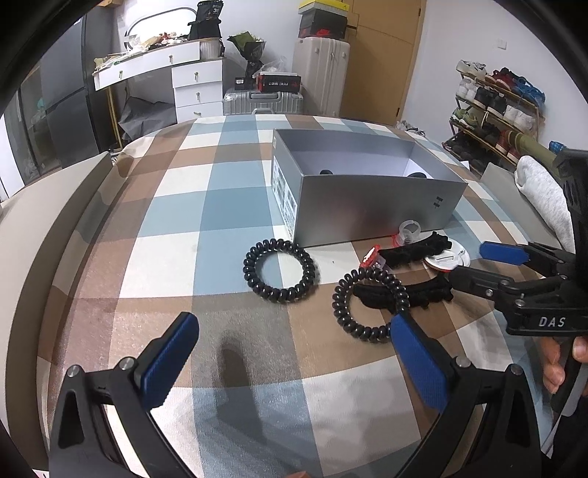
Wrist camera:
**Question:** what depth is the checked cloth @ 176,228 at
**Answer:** The camera's distance to the checked cloth @ 176,228 comes out to 7.1 inches.

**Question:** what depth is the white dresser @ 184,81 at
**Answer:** The camera's distance to the white dresser @ 184,81 comes out to 40.0 inches.

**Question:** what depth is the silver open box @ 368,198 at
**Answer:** The camera's distance to the silver open box @ 368,198 comes out to 6.3 inches.

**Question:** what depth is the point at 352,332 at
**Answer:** The camera's distance to the point at 352,332 comes out to 5.2 inches.

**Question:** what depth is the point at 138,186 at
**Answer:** The camera's distance to the point at 138,186 comes out to 8.7 inches.

